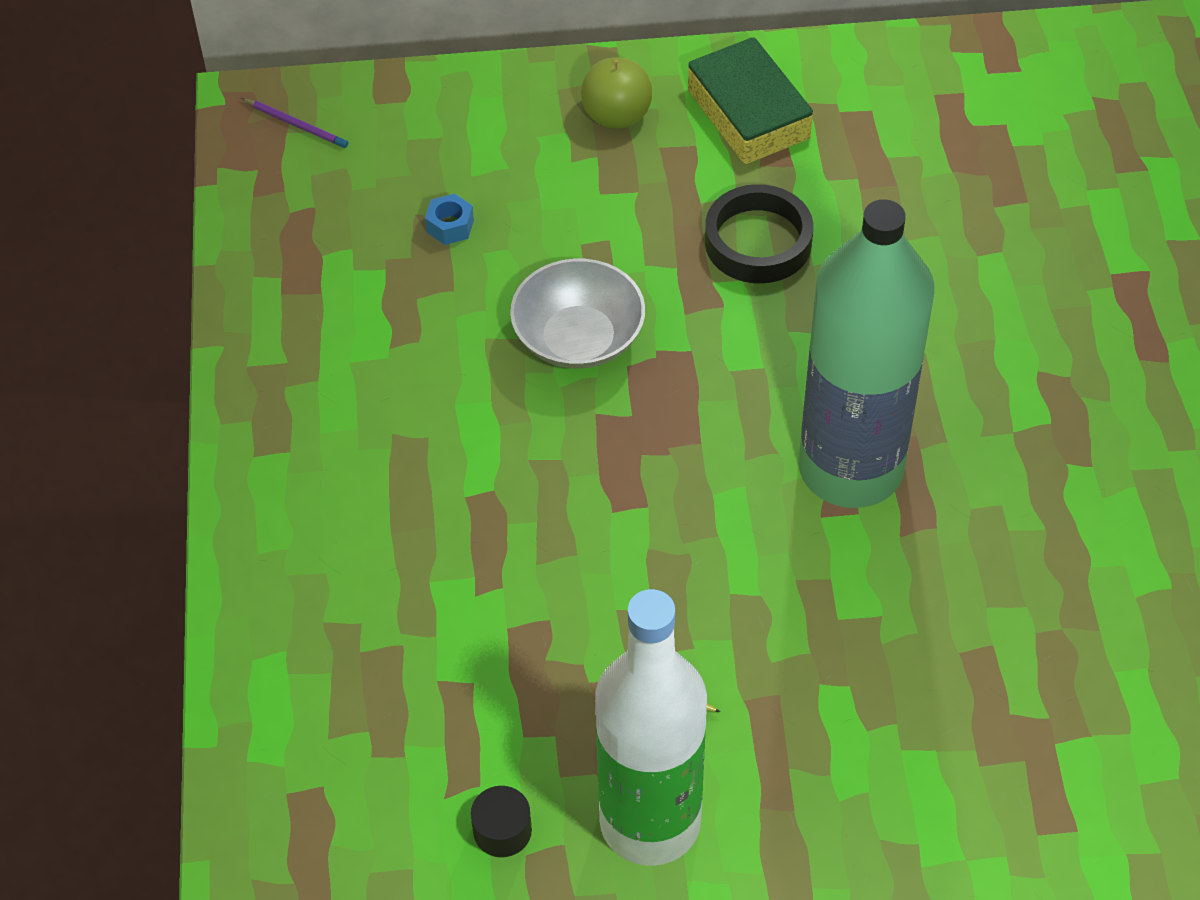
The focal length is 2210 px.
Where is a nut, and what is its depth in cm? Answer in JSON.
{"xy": [445, 210], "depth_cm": 199.8}
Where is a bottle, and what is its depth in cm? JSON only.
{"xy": [865, 362], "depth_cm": 165.7}
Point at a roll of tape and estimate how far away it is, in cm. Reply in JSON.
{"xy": [759, 202], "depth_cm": 199.5}
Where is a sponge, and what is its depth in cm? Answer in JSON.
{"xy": [749, 100], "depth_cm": 203.2}
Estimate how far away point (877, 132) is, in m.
2.057
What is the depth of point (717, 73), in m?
2.053
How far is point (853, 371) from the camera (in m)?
1.669
